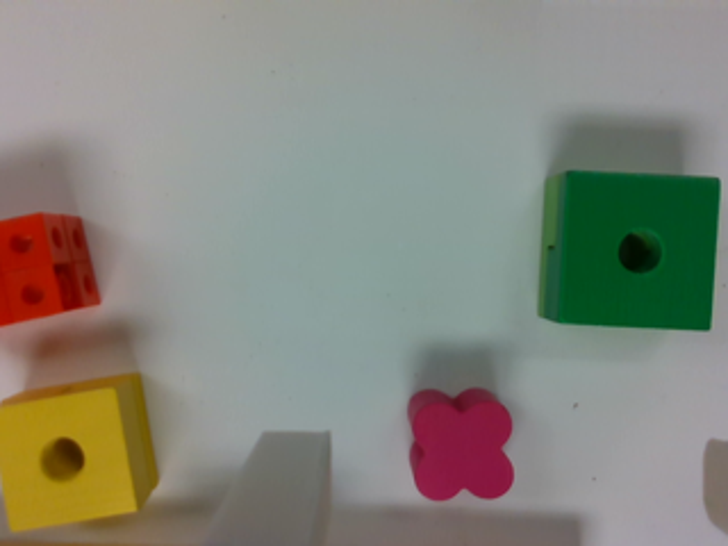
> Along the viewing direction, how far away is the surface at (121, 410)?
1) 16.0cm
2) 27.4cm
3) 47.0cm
2
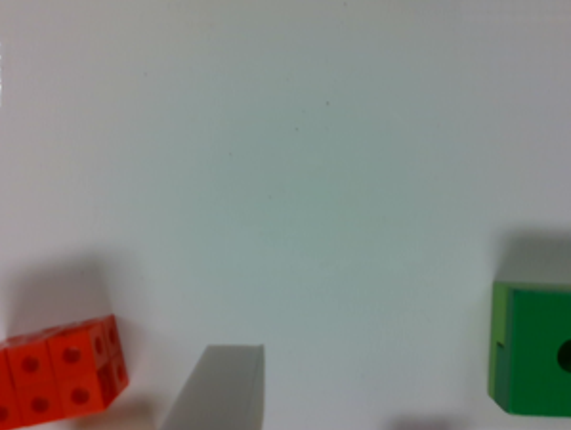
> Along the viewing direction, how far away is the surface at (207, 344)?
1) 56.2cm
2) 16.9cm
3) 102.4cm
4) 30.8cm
4
